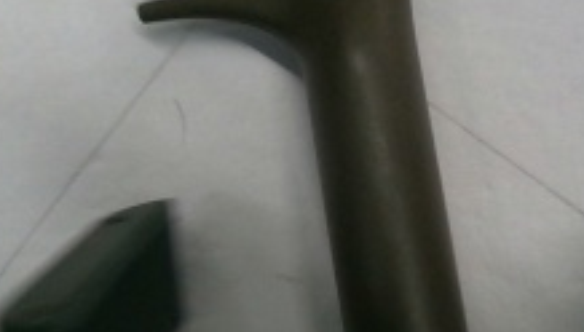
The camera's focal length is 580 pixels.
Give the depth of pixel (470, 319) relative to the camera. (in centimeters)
Looks like 9.7 centimeters.

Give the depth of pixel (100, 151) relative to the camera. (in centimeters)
Looks like 10.9 centimeters.

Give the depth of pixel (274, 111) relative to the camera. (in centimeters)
Looks like 10.5 centimeters.

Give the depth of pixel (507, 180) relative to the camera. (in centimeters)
Looks like 9.9 centimeters.

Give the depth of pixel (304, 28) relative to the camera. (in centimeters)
Looks like 9.7 centimeters.

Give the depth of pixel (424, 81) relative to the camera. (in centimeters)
Looks like 10.3 centimeters.

